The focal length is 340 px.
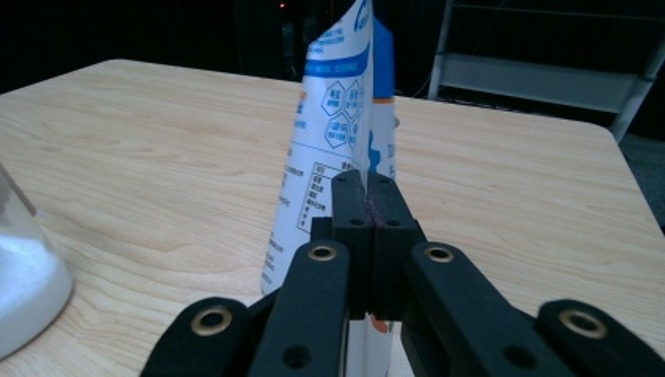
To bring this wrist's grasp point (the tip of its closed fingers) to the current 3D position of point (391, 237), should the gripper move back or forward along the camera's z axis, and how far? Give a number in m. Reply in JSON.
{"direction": "back", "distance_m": 0.034}

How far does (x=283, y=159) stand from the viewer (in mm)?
345

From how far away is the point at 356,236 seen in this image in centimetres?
7.9

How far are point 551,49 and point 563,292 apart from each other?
1451mm

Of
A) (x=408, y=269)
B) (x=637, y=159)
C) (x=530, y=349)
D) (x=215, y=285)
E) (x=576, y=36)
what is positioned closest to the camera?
(x=530, y=349)

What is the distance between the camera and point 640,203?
0.917 ft

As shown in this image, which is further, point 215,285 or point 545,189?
point 545,189

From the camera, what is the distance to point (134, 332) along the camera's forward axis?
197 mm

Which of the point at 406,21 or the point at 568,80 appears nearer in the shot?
the point at 568,80

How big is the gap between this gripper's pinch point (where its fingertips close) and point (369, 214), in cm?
2.6

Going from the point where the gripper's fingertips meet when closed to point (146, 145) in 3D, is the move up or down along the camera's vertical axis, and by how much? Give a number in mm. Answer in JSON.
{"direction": "up", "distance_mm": 54}

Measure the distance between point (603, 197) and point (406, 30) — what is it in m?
1.502

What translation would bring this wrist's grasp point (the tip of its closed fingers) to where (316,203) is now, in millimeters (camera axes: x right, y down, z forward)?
(-15, -1, 20)

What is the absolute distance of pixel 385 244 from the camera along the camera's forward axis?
0.079m

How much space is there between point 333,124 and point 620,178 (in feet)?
1.052

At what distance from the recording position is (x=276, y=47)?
149.8 cm

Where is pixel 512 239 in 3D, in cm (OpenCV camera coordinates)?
(13.2, 3.8, 24.9)

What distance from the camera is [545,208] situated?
277mm

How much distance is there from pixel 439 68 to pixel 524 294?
1.481 metres

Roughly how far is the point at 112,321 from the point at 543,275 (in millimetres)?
272

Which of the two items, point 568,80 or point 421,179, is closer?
point 421,179

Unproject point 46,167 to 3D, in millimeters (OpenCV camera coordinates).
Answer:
(-289, -21, 342)

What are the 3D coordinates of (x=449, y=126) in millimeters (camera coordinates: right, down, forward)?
(136, -71, 393)

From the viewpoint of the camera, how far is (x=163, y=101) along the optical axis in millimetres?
473

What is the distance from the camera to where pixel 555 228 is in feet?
0.847

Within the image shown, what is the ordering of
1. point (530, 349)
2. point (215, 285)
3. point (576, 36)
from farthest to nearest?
point (576, 36), point (215, 285), point (530, 349)

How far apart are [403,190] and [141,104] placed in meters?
0.382
